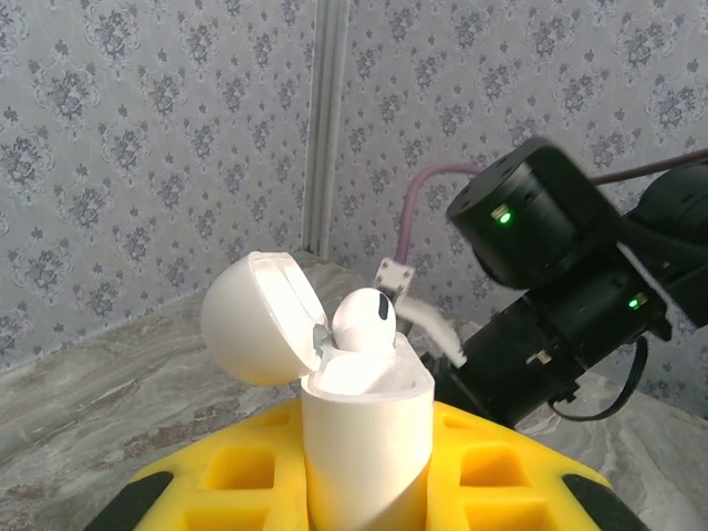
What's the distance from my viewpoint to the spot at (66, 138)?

48.2 centimeters

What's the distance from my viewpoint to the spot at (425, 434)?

6.2 centimeters

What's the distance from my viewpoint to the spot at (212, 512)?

5.3 centimeters

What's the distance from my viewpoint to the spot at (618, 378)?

65.5 centimeters

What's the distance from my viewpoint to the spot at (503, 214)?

21.0 centimeters

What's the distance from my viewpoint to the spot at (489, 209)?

21.2 centimeters

